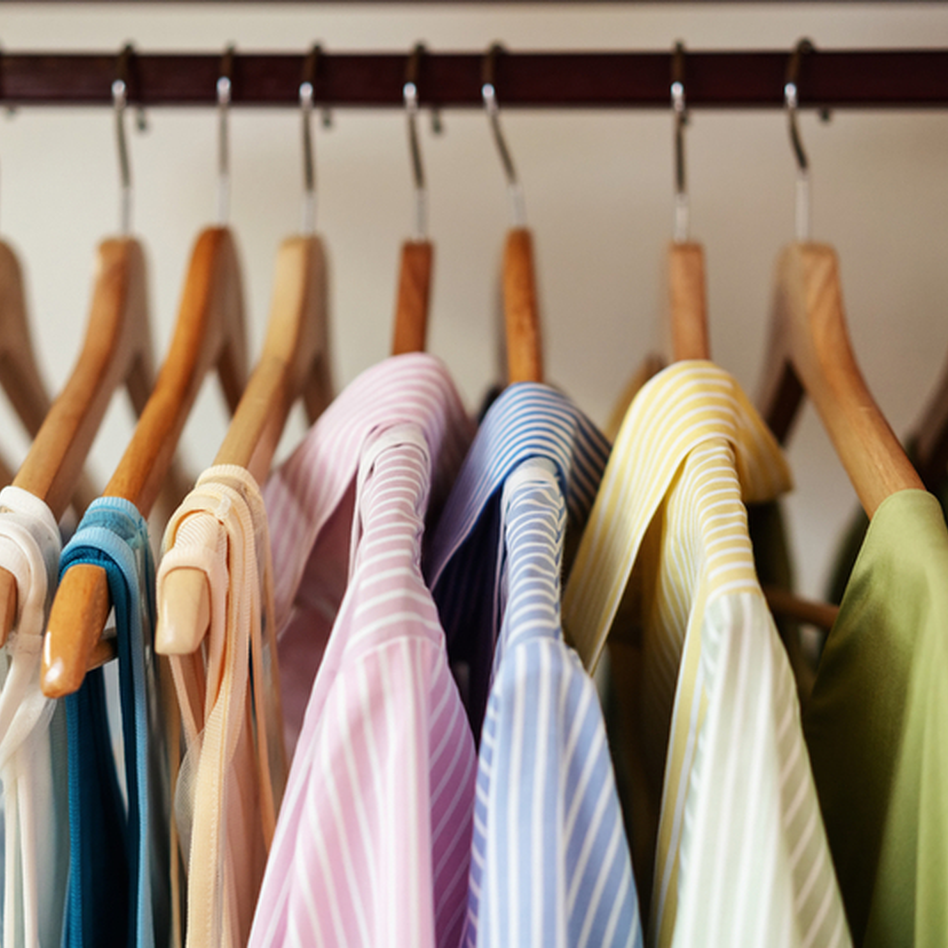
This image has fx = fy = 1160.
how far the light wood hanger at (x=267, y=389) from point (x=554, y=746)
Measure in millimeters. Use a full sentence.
Point (x=554, y=746) lies at a distance from the light wood hanger at (x=267, y=389) of about 181 mm.

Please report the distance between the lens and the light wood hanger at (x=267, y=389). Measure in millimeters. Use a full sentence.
From where the picture was taken, the light wood hanger at (x=267, y=389) is about 420 mm away.

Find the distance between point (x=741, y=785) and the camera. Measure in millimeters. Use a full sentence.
Relative to the camera, point (x=741, y=785) sits at a depth of 307 mm.

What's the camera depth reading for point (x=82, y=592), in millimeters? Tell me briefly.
The distance from the camera to point (x=82, y=592) is 327 mm.

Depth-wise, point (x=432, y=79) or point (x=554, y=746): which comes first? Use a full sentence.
Between point (x=432, y=79) and point (x=554, y=746), the one that comes first in depth is point (x=554, y=746).

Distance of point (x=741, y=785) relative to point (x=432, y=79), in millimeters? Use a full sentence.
A string stretched from point (x=432, y=79) to point (x=741, y=785) would measure 300 mm.

